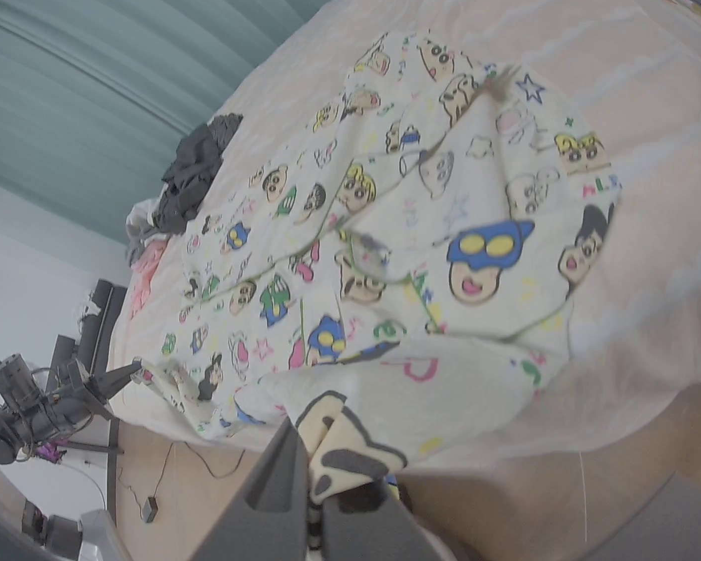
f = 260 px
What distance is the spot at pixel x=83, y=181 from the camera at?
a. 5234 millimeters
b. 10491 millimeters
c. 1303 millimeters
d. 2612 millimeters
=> c. 1303 millimeters
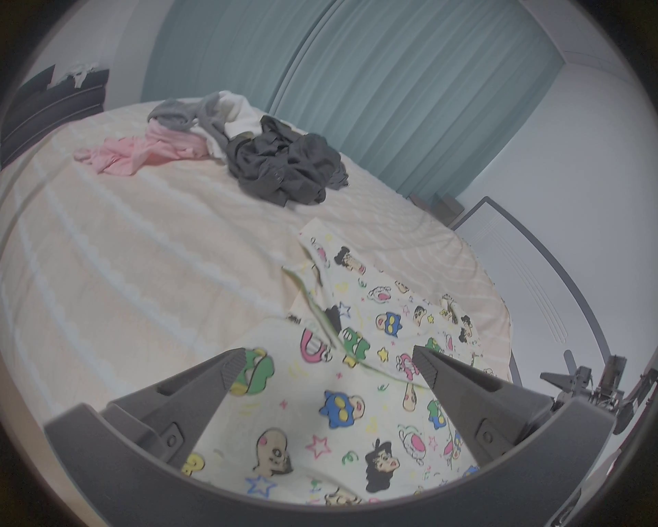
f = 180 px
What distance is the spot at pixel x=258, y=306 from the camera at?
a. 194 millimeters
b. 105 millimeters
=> a. 194 millimeters
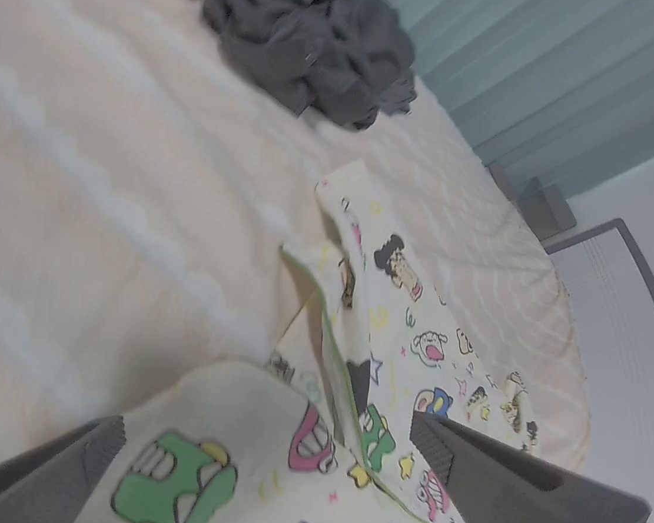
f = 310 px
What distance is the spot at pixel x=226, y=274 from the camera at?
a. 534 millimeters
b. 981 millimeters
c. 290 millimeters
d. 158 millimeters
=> d. 158 millimeters
